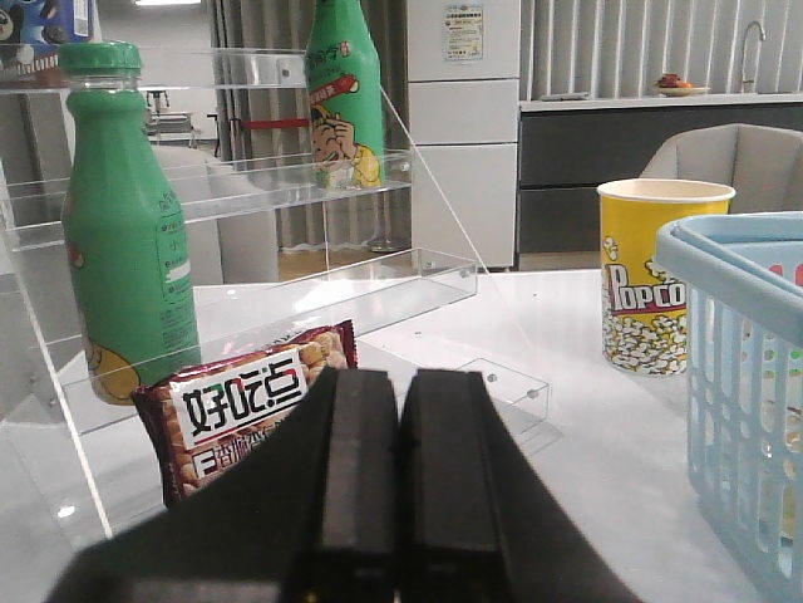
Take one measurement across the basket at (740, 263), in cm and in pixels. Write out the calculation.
True size ≈ 21.0 cm
Edge pixels: (729, 215), (729, 549)
Apparent size = 549 - 215 = 334 px
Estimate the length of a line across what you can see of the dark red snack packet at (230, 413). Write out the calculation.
True size ≈ 13.5 cm
Edge pixels: (154, 446), (357, 361)
Apparent size = sqrt((357 - 154)^2 + (446 - 361)^2) = 220 px
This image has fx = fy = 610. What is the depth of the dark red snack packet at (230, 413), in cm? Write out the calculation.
Distance from the camera = focal length * true size / apparent size = 610 * 13.5 / 220 = 37.4 cm
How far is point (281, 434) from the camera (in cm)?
9.1
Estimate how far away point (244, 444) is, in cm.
35.7
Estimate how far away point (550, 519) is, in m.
0.08
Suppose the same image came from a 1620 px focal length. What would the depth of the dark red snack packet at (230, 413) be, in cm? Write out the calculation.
Distance from the camera = focal length * true size / apparent size = 1620 * 13.5 / 220 = 99.4 cm
